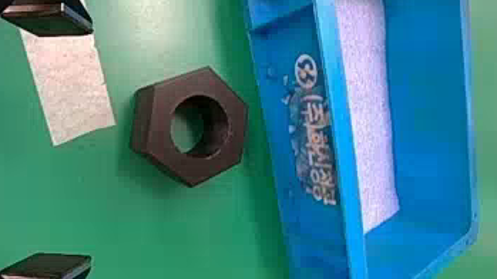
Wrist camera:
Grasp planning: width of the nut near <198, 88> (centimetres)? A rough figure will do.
Roughly 10 cm.
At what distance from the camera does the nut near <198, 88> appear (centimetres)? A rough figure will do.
Roughly 24 cm.
